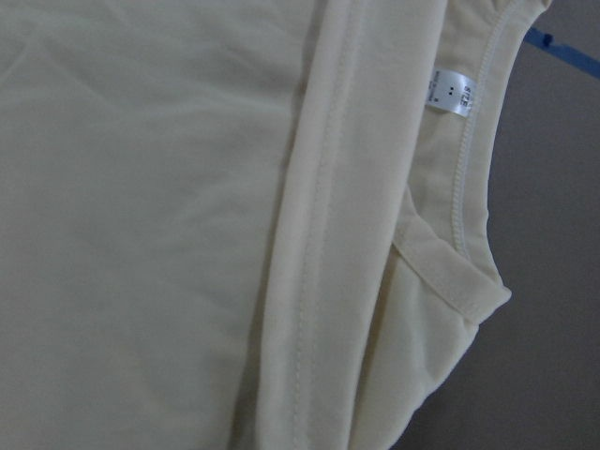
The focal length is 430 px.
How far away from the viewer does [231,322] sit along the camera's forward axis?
0.16m

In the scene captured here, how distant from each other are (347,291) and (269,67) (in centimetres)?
10.0

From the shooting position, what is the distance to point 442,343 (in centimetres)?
17.1

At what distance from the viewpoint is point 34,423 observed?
0.462 ft

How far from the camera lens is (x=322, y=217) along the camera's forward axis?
176 millimetres

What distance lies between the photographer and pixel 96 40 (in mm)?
172

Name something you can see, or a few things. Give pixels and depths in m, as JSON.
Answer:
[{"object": "collar", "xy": [457, 187], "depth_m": 0.188}]

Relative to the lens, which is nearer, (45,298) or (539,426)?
(45,298)

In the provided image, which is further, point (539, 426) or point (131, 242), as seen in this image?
point (539, 426)

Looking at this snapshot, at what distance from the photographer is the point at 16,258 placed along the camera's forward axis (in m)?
0.15

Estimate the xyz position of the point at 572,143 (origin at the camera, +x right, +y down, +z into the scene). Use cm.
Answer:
(13.3, -3.9, 21.2)

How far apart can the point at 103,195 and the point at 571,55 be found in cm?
23.3

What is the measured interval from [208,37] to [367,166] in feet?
0.28

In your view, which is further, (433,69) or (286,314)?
(433,69)

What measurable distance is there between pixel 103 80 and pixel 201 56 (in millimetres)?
40

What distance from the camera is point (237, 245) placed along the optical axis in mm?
168

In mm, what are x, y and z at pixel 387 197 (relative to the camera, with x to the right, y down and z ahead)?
(36, -11, 182)

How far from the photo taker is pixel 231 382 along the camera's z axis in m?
0.16
